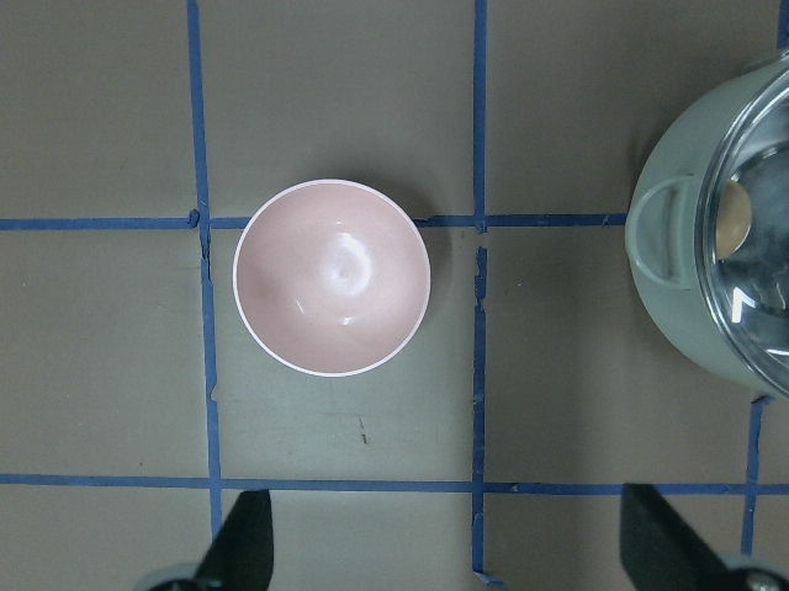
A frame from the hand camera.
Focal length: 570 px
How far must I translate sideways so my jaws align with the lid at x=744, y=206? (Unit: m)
0.234m right
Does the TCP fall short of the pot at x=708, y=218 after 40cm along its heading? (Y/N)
N
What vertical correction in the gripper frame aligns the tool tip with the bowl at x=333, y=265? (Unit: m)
0.050m up
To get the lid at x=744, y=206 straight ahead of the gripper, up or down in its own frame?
up
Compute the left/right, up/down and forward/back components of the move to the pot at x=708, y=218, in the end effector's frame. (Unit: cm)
17.9cm right, 8.6cm up and 20.0cm forward
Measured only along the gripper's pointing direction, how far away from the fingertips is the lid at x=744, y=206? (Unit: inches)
~10.1in
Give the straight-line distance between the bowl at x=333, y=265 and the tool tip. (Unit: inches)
~13.6in
